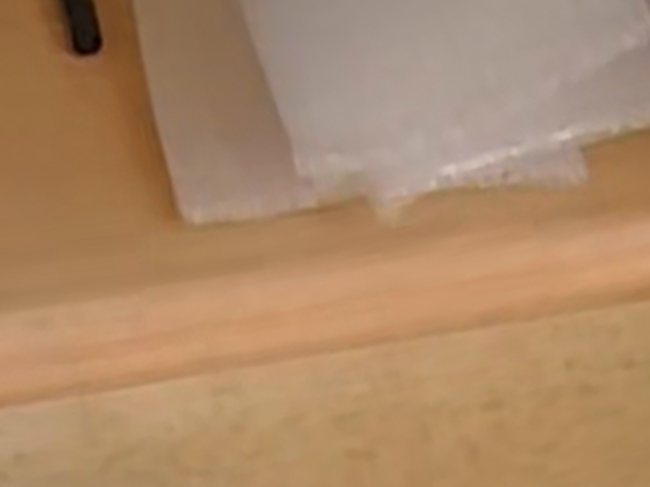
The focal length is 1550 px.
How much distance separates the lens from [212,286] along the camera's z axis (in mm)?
316

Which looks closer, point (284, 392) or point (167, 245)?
point (167, 245)

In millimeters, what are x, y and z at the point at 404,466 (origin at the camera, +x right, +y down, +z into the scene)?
(20, 55, 386)

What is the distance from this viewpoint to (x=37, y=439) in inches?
13.99

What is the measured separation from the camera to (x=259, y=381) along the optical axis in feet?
1.179

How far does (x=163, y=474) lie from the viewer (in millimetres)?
373

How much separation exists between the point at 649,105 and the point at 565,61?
0.039 m

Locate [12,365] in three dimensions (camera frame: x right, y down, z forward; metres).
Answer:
(-0.059, 0.023, 0.315)

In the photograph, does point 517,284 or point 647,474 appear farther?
point 647,474

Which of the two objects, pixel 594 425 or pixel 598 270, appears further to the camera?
pixel 594 425

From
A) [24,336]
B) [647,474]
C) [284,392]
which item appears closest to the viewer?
[24,336]

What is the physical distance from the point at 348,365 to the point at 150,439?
0.047 meters

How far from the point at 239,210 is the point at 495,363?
0.081 meters

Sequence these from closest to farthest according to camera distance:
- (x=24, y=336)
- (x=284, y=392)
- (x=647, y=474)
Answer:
1. (x=24, y=336)
2. (x=284, y=392)
3. (x=647, y=474)

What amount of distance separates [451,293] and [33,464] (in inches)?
4.09

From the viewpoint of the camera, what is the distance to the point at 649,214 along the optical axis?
1.055ft

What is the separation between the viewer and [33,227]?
1.085 ft

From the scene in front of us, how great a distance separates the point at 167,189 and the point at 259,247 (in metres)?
0.026

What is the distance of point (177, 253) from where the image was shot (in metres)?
0.319

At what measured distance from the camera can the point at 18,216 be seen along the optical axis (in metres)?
0.335

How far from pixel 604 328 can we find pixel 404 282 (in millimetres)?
69

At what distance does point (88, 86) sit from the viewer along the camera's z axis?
0.368m

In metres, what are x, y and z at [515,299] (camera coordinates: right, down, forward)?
(0.040, 0.012, 0.325)
